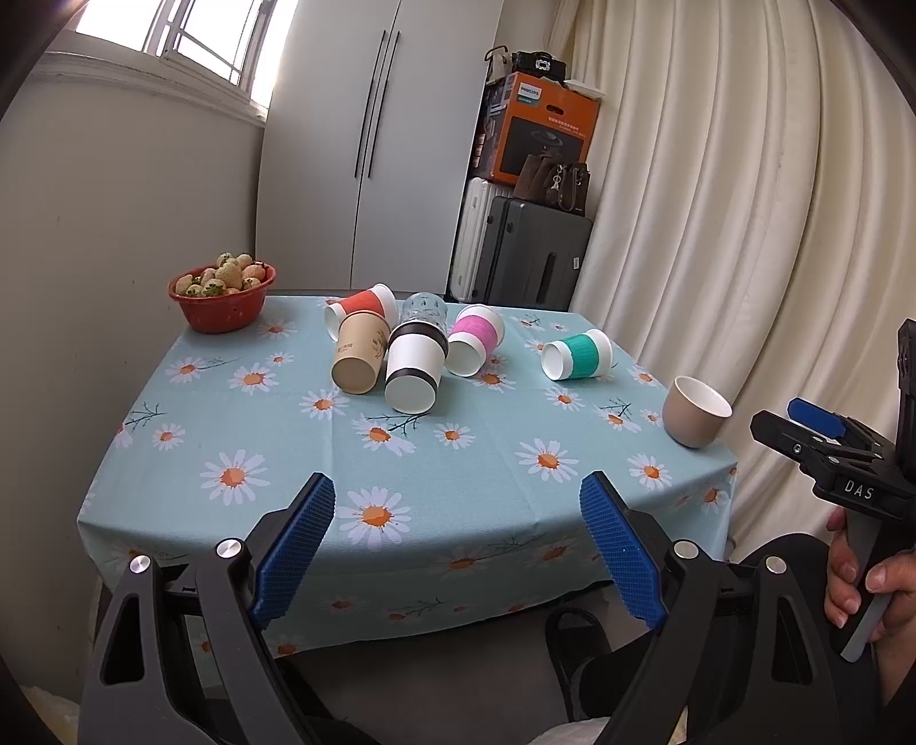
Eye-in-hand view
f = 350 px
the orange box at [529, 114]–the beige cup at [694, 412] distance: 140.3 cm
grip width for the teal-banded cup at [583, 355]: 6.0 cm
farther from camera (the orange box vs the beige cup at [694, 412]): the orange box
